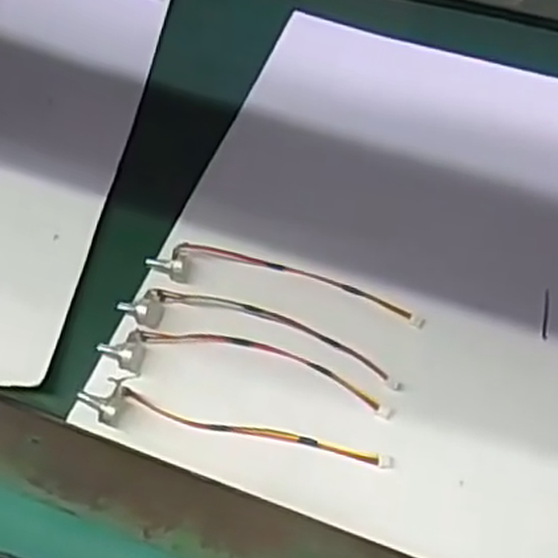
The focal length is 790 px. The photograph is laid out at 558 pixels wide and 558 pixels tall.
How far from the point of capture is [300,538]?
0.400 m

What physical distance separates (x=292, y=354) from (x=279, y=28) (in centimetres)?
27.4

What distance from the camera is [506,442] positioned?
0.433 metres

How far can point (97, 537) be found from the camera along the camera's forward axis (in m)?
0.409

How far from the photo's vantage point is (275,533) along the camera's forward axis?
1.318 ft

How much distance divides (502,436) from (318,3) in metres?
0.364

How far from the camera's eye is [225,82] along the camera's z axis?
0.582 meters

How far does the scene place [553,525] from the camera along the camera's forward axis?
0.409 meters

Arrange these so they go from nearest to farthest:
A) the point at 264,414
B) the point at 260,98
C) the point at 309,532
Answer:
the point at 309,532, the point at 264,414, the point at 260,98

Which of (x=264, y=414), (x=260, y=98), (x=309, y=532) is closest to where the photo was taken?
(x=309, y=532)

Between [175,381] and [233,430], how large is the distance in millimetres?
47

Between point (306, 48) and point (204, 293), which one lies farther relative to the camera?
point (306, 48)

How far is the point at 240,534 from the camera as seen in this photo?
402 millimetres

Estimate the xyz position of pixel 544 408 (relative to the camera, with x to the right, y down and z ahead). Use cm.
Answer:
(14.9, 7.3, 44.1)

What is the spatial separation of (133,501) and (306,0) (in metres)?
0.400

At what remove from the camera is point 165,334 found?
0.476 meters

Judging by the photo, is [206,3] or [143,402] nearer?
[143,402]

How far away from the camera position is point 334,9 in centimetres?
61.1

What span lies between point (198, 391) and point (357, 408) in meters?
0.091

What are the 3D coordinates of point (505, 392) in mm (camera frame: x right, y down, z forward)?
(129, 65, 447)

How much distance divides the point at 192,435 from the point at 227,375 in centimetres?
3.9

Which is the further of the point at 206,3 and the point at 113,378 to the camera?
the point at 206,3

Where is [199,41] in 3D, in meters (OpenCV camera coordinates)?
(-0.061, -0.181, 0.606)
